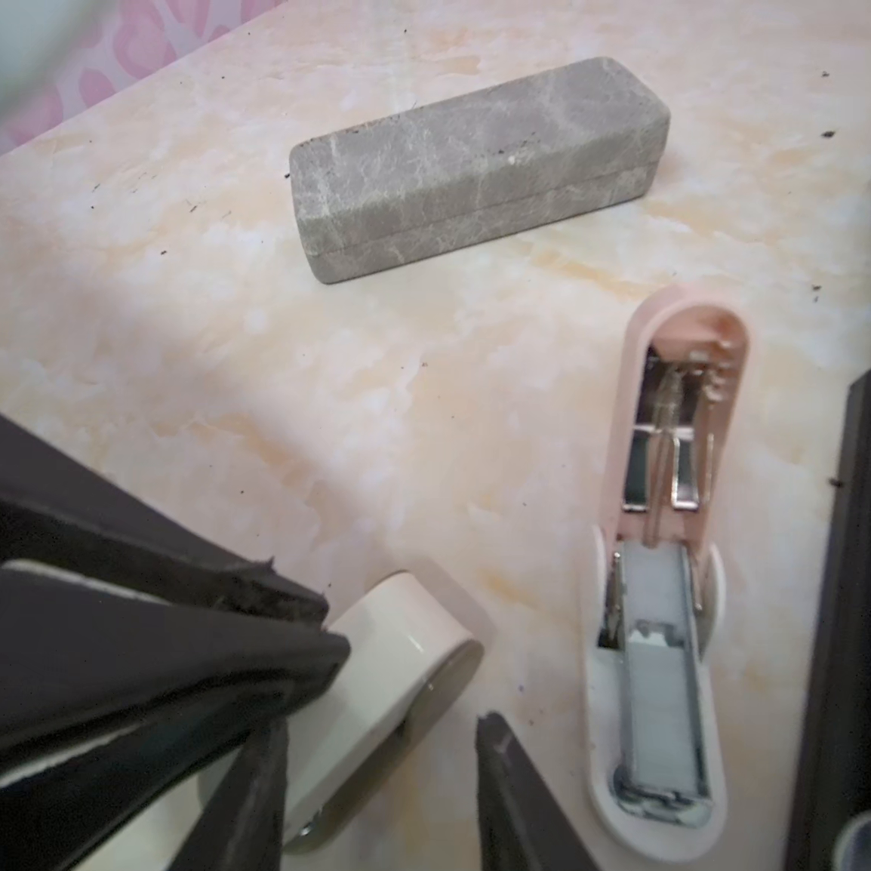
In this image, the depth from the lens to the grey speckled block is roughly 8 inches.
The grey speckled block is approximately 3 inches in width.
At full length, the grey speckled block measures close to 6 inches.
